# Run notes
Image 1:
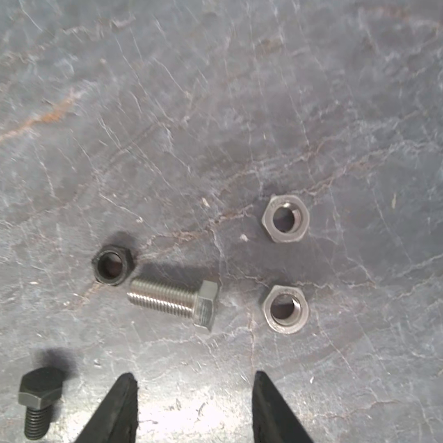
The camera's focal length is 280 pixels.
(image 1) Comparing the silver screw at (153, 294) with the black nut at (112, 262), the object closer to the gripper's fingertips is the silver screw.
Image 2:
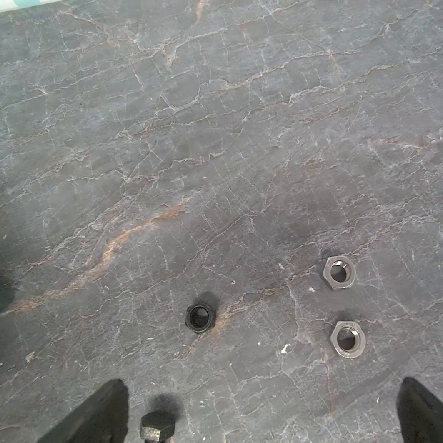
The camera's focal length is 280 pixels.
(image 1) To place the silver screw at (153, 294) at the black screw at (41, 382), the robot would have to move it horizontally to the left in the image.
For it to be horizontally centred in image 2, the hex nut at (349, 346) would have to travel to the left.
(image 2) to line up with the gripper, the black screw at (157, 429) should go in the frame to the right.
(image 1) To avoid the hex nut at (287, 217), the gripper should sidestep left.
